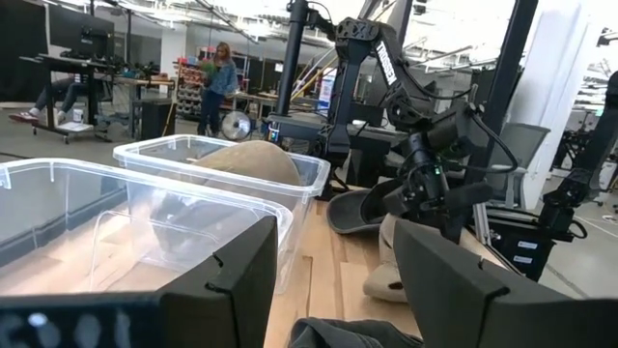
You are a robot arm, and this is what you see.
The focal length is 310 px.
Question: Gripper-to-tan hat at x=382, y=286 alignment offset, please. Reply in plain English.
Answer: Correction is 0.072 metres to the right and 0.190 metres down.

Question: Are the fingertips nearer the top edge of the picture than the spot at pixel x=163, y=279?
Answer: Yes.

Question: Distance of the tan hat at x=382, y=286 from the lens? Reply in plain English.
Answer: Somewhere near 0.363 metres.

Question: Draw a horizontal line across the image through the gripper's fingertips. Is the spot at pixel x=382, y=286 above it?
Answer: No.

